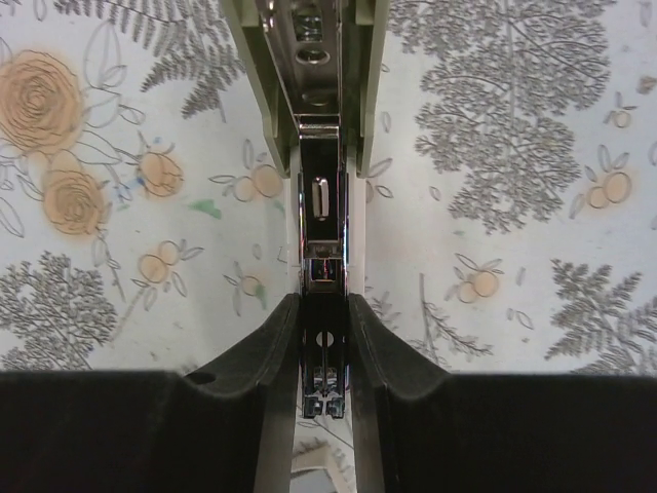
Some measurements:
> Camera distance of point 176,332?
6.7 inches
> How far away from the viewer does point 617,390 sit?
1.3 inches
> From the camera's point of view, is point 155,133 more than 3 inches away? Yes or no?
Yes
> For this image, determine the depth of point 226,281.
6.5 inches
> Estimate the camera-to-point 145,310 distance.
6.7 inches
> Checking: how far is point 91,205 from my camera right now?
6.5 inches
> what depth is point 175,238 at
6.5 inches
